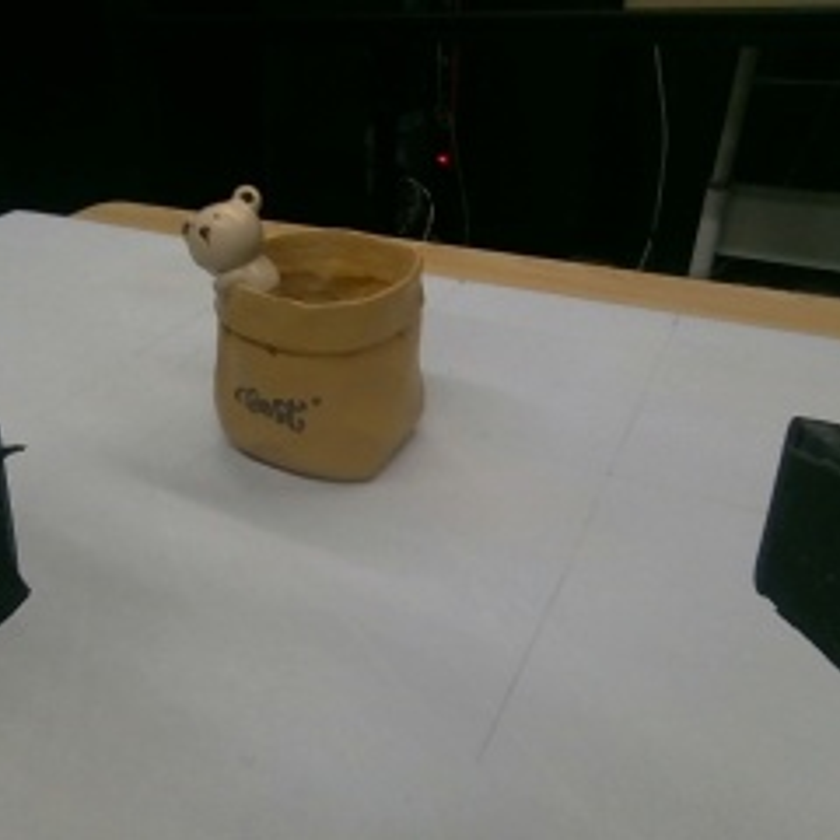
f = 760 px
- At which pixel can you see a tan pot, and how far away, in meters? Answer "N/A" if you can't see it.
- (327,362), 0.264 m
